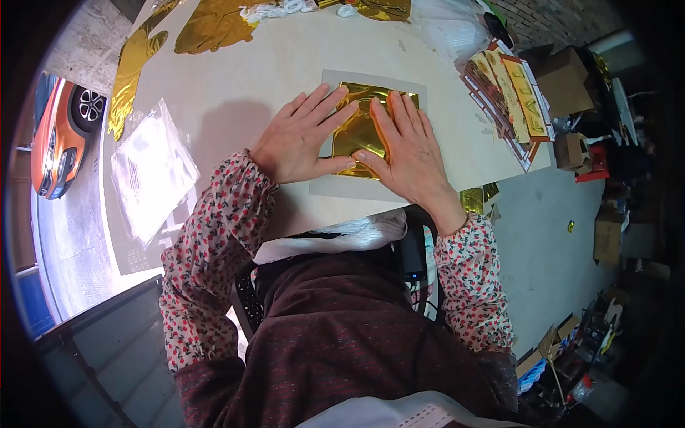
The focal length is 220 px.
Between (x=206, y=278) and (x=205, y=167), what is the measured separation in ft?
0.54

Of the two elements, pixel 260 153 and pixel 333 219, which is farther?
pixel 333 219

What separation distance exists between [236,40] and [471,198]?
94.1 cm

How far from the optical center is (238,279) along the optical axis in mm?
449

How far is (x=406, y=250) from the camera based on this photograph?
587 mm

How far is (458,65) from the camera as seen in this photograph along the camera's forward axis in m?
0.30

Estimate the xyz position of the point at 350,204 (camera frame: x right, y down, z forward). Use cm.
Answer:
(0.6, -1.2, 30.1)

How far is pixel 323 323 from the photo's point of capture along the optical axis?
10.32 inches

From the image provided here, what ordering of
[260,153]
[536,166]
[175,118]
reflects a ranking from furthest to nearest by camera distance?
[536,166], [175,118], [260,153]

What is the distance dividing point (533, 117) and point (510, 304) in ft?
5.58

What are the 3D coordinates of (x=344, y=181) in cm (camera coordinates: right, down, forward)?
(-0.2, -4.3, 29.7)

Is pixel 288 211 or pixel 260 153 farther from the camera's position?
pixel 288 211

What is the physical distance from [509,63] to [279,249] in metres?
0.66

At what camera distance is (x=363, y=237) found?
0.47 m

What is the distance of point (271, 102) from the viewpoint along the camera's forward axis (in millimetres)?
278

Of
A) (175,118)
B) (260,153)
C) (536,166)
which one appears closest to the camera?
(260,153)

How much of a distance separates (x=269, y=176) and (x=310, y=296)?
208mm

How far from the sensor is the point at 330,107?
0.899ft

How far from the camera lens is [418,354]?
8.28 inches

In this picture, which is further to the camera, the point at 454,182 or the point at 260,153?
the point at 454,182

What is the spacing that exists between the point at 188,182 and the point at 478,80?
1.676ft

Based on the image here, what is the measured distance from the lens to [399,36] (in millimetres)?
285

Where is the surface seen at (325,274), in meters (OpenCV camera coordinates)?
(-0.041, 0.123, 0.426)
